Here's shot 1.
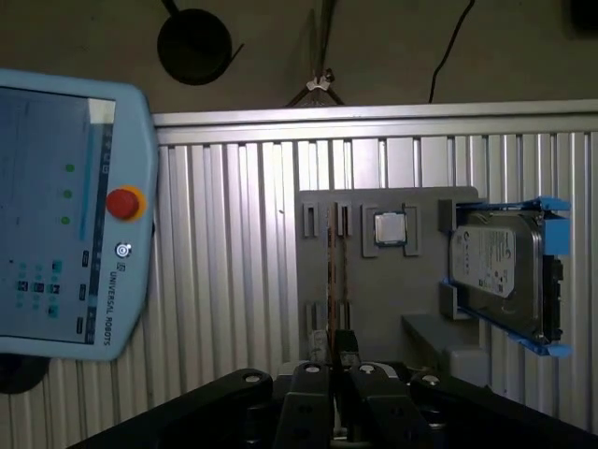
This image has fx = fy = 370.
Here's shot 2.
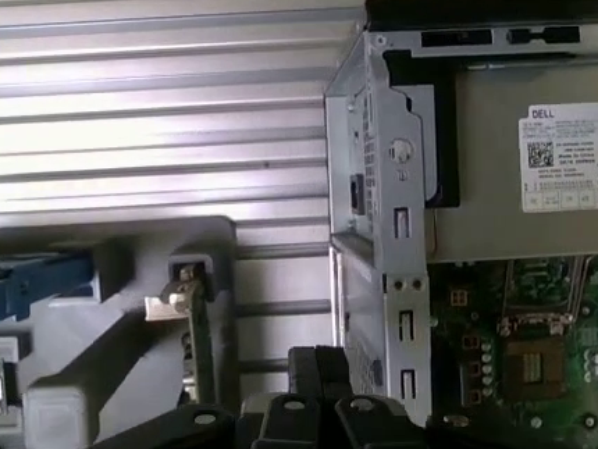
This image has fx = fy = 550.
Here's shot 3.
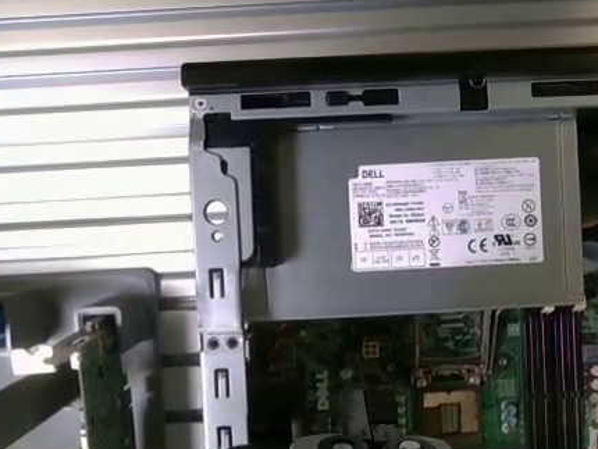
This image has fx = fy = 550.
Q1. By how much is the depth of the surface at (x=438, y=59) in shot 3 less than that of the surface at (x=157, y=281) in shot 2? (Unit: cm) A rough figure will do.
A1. 16 cm

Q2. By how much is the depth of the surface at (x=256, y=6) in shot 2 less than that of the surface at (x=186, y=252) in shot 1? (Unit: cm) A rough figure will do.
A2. 6 cm

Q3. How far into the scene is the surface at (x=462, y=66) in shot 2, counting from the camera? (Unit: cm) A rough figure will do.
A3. 21 cm

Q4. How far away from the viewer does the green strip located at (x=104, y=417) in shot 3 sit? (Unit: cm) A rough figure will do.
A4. 32 cm

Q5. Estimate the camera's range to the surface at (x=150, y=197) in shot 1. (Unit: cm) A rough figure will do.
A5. 39 cm

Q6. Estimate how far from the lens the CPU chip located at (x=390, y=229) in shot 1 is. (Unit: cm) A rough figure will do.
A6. 40 cm

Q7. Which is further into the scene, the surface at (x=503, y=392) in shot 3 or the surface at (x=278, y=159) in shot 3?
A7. The surface at (x=503, y=392) in shot 3

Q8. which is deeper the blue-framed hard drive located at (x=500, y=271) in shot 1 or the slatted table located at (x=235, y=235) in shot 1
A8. The slatted table

